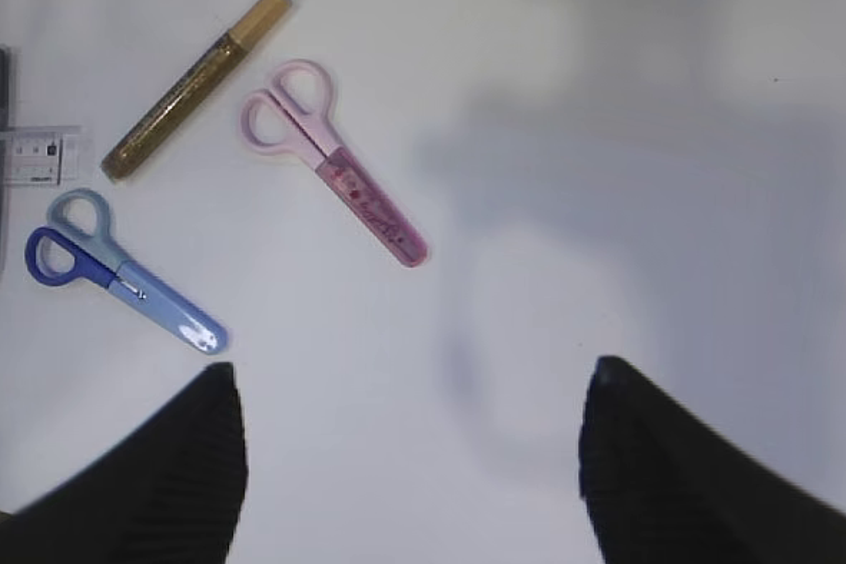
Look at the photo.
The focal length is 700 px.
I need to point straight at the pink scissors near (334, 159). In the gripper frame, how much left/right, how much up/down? 3.2cm left; 3.8cm down.
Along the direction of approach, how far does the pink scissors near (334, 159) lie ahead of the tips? 23.1cm forward.
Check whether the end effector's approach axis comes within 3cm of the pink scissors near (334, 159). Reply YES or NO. NO.
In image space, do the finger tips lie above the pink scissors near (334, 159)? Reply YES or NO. NO.
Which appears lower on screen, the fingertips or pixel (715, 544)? Pixel (715, 544).
